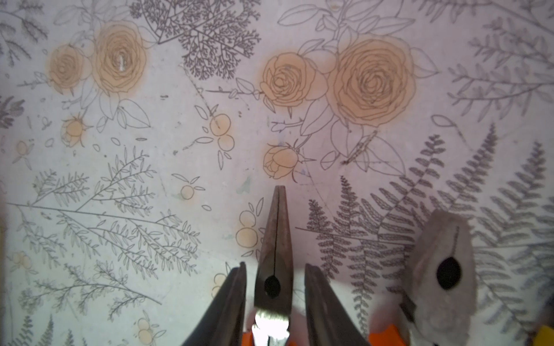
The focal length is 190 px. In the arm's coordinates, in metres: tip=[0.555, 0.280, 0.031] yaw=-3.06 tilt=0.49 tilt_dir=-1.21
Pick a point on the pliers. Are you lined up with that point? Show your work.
Pliers: pixel (439, 296)
Where the gripper would land: (273, 280)
Error right in the image ~ 0.068 m
Error up in the image ~ 0.005 m (as if seen from straight overhead; perspective puts the point's pixel below the landing spot)
Image right, in the arm's axes = (cos(yaw), sin(yaw)) = (cos(-3.06), sin(-3.06)) = (-0.997, -0.082)
Image up, in the arm's axes = (-sin(yaw), cos(yaw)) = (0.082, -0.997)
Move = error right * image right + error up * image up = 0.068 * (-0.997, -0.082) + 0.005 * (0.082, -0.997) = (-0.067, -0.011) m
New position = tip + move = (0.555, 0.280) + (-0.067, -0.011) = (0.488, 0.269) m
Distance to move = sqrt((-0.067)**2 + (-0.011)**2) = 0.068 m
Lined up (within 0.02 m)? 0.068 >= 0.02, so no
